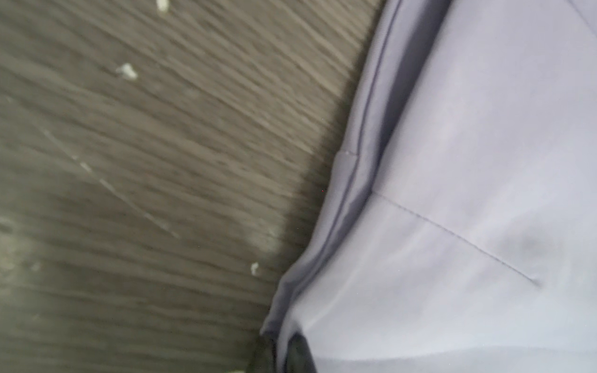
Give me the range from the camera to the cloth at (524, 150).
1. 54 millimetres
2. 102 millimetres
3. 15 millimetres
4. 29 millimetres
2. 102 millimetres
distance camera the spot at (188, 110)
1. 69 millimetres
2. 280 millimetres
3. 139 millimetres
1. 69 millimetres
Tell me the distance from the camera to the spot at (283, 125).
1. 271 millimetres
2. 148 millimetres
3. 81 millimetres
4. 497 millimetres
3. 81 millimetres
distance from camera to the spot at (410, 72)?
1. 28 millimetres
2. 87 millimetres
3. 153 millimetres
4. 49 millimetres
2. 87 millimetres
